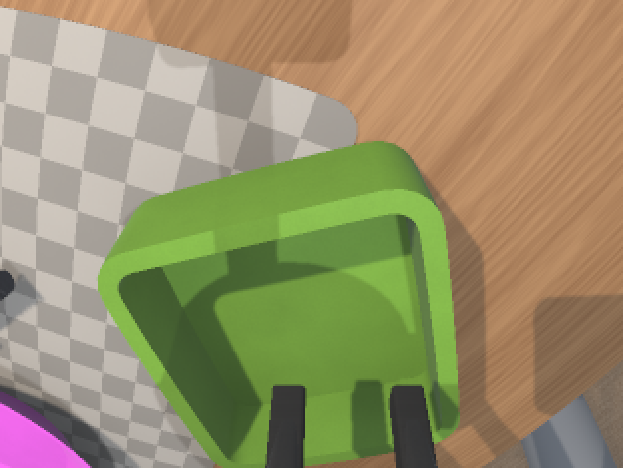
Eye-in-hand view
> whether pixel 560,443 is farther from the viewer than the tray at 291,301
Yes.
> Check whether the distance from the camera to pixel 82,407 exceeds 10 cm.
Yes.
